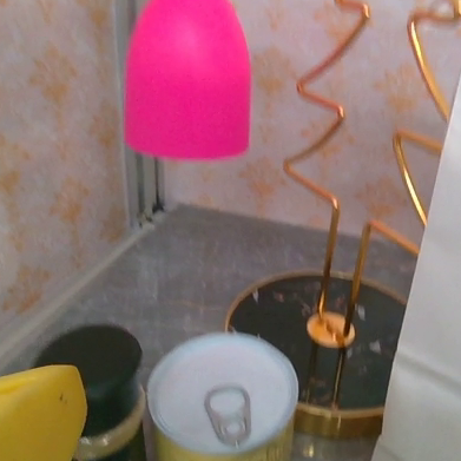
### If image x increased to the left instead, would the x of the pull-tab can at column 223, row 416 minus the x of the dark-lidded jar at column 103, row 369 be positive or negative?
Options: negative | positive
negative

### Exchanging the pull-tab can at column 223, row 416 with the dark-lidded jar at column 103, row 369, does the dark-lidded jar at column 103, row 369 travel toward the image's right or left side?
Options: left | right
right

